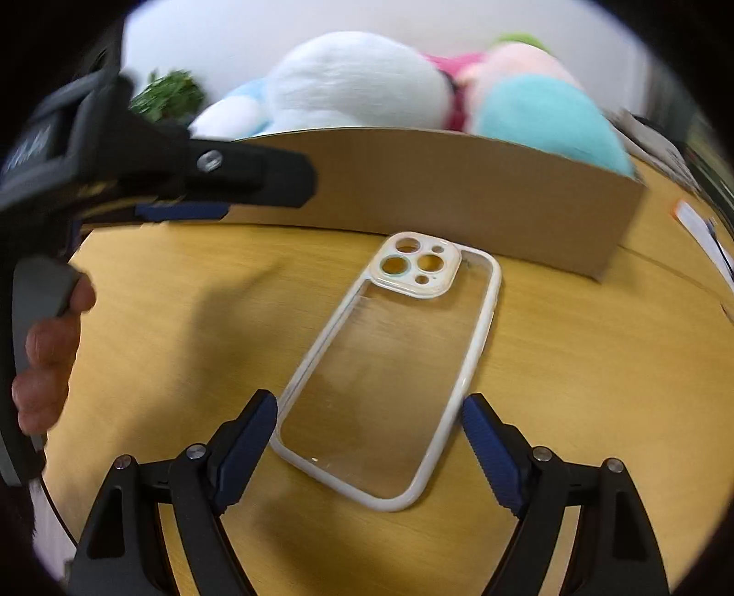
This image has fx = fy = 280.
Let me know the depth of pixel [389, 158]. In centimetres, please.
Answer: Approx. 14.4cm
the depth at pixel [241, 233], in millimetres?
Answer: Approx. 230mm
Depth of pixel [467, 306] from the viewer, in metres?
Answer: Approx. 0.154m
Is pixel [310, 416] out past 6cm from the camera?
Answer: Yes
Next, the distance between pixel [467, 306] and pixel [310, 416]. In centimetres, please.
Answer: Approx. 10.4cm
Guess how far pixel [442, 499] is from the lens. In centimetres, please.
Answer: Approx. 10.0cm
